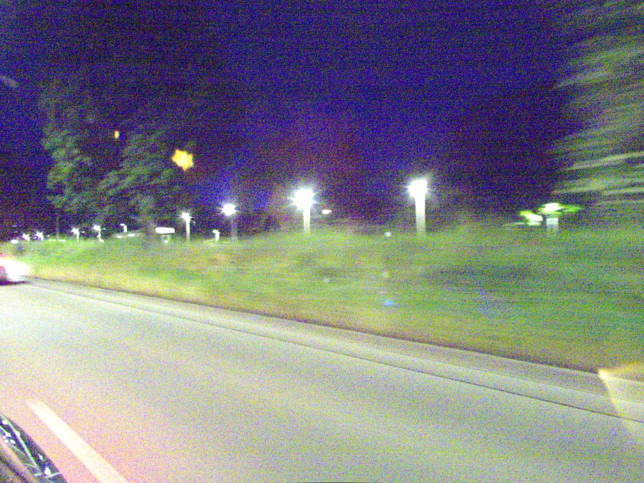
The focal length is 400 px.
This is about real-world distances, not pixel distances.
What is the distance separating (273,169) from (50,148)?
17.4 m

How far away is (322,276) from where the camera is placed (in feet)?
29.5

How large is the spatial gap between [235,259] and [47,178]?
13914 millimetres

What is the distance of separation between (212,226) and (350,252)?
47652 millimetres

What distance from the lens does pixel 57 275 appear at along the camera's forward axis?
17.5m

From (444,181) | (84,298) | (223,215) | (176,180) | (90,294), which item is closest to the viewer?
(84,298)

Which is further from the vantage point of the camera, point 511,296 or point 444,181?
point 444,181

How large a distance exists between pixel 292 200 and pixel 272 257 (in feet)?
82.9

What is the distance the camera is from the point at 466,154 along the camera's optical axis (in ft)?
84.9

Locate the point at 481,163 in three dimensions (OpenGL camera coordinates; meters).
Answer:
(9.86, 4.69, -24.38)

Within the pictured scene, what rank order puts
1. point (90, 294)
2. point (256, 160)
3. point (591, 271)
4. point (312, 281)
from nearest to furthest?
1. point (591, 271)
2. point (312, 281)
3. point (90, 294)
4. point (256, 160)

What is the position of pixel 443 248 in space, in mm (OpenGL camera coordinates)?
(2462, -148, -8017)

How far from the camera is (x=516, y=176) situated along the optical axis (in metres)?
24.3

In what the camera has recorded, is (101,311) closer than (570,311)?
No

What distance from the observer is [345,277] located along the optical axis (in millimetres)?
8724

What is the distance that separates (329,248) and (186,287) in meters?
3.65

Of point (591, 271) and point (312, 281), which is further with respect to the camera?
point (312, 281)

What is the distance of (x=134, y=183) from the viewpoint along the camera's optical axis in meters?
17.3

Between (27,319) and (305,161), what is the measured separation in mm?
27194

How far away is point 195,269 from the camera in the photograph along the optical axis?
13.5m

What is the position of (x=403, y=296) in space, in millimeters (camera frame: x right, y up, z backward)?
(1459, -950, -7101)

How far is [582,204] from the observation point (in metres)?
23.8

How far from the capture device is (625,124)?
5.95m
